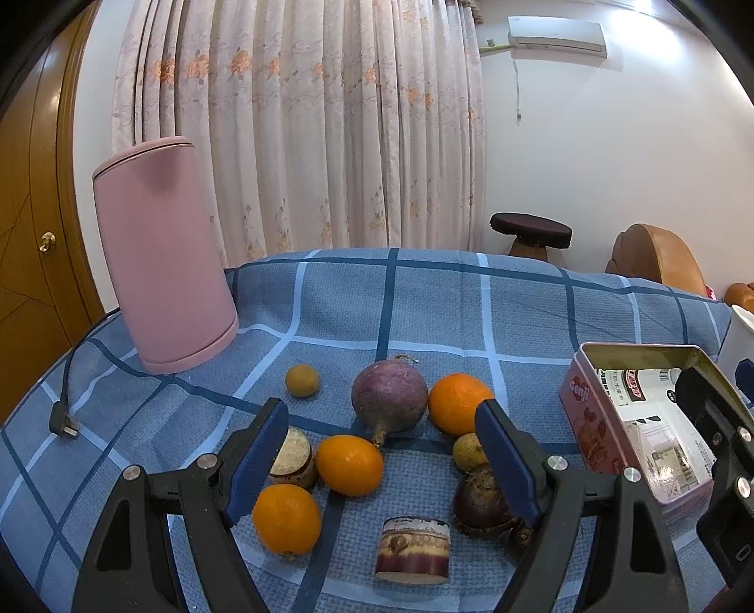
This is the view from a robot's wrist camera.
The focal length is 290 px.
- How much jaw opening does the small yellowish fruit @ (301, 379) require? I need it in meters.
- My estimate is 0.029 meters.
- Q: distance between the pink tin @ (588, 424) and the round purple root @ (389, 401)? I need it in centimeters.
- The distance is about 14.6 centimeters.
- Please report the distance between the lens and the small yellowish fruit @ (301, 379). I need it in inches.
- Depth: 8.5 inches.
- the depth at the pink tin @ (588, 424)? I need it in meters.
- Estimated at 0.159 meters.
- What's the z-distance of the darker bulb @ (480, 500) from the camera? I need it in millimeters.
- The camera is 121 millimeters from the darker bulb @ (480, 500).
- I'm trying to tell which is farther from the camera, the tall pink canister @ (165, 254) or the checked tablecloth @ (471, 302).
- I'd go with the checked tablecloth.
